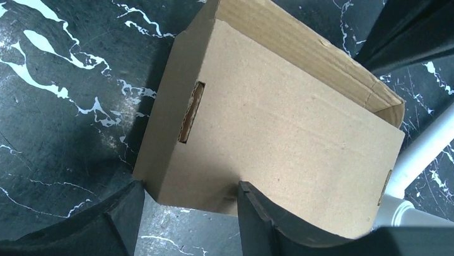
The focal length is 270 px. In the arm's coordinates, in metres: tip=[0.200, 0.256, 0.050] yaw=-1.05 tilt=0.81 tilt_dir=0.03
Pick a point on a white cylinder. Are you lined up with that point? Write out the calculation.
White cylinder: at (450, 123)
Going straight down, the gripper lands at: (188, 186)
Gap right in the picture ≈ 0.318 m
Gap up in the picture ≈ 0.023 m
Picture right, in the arm's axes = (cos(yaw), sin(yaw)) = (cos(-1.05), sin(-1.05)) = (0.498, -0.867)
Picture up, in the arm's axes = (-sin(yaw), cos(yaw)) = (0.867, 0.498)
Move = gap right · picture right + gap up · picture up = 0.318 · (0.498, -0.867) + 0.023 · (0.867, 0.498) = (0.178, -0.264) m
New position = tip + move = (0.200, 0.256) + (0.178, -0.264) = (0.378, -0.008) m
Distance to move = √(0.178² + (-0.264)²) = 0.318 m
Lined up (within 0.02 m)? 0.318 ≥ 0.02, so no
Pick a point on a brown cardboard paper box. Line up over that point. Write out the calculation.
Brown cardboard paper box: at (275, 116)
Going straight down, the gripper lands at: (188, 186)
Gap right in the picture ≈ 0.047 m
Gap up in the picture ≈ 0.038 m
Picture right, in the arm's axes = (cos(yaw), sin(yaw)) = (cos(-1.05), sin(-1.05)) = (0.498, -0.867)
Picture up, in the arm's axes = (-sin(yaw), cos(yaw)) = (0.867, 0.498)
Move = gap right · picture right + gap up · picture up = 0.047 · (0.498, -0.867) + 0.038 · (0.867, 0.498) = (0.056, -0.022) m
New position = tip + move = (0.200, 0.256) + (0.056, -0.022) = (0.256, 0.234) m
Distance to move = √(0.056² + (-0.022)²) = 0.060 m
Lined up before moving (within 0.02 m)? 0.060 ≥ 0.02, so no
